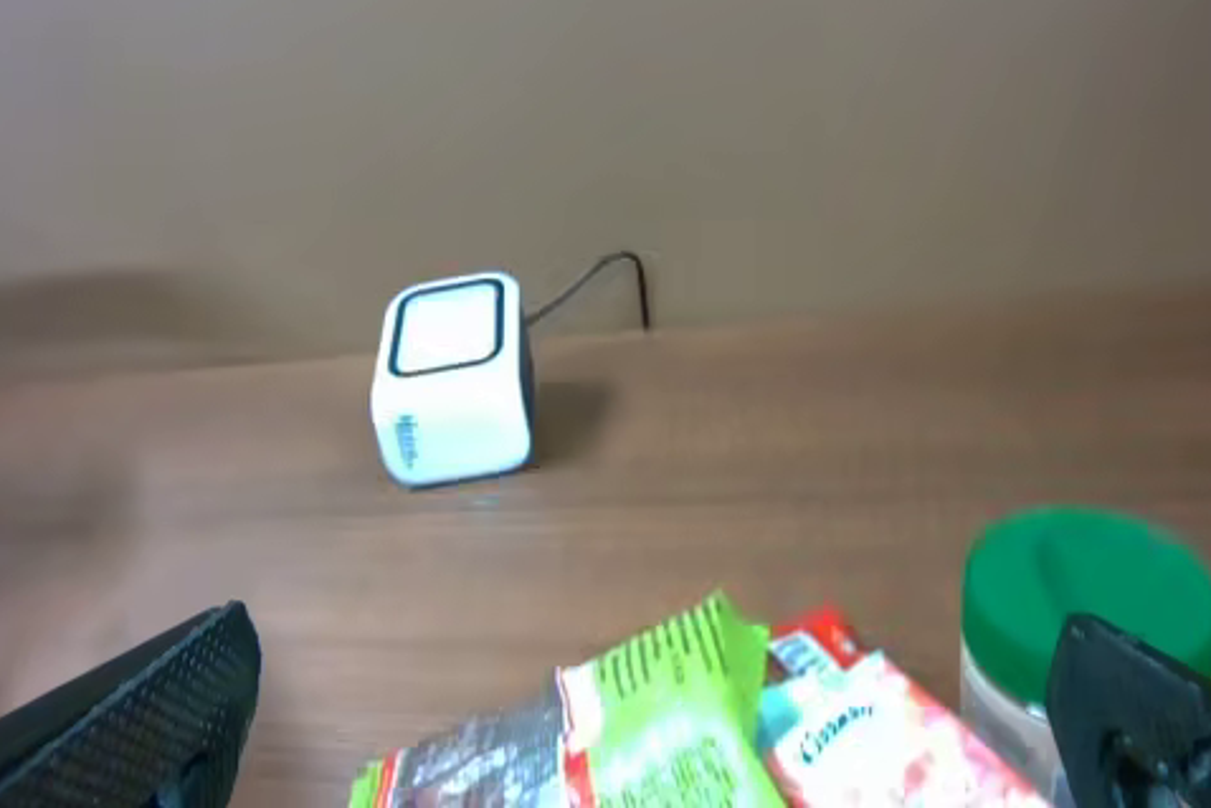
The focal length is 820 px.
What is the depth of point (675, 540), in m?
0.410
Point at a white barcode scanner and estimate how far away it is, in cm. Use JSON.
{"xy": [449, 398], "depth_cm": 47.1}
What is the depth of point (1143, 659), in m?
0.078
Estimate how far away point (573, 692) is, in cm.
27.0
